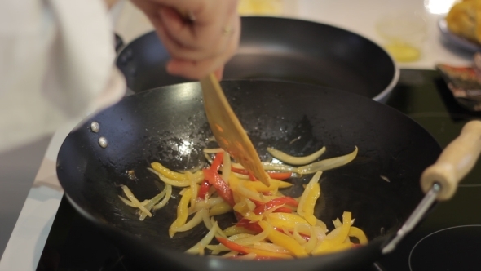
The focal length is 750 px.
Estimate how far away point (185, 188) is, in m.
0.649
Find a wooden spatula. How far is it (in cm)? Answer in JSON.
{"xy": [230, 129], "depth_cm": 60.4}
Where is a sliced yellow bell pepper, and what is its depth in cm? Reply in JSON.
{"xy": [174, 174], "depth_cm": 65.2}
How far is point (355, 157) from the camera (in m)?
0.656
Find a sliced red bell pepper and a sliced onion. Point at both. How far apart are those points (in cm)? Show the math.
Sliced red bell pepper: at (251, 250), depth ≈ 57.4 cm
Sliced onion: at (328, 163), depth ≈ 66.4 cm
Offset across the image ≈ 9.3 cm
Depth offset = 66.4 - 57.4 = 9.0 cm
Distance = sqrt(offset across the image^2 + depth offset^2) = sqrt(9.3^2 + 9.0^2) = 12.9 cm
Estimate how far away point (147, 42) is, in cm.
83.2
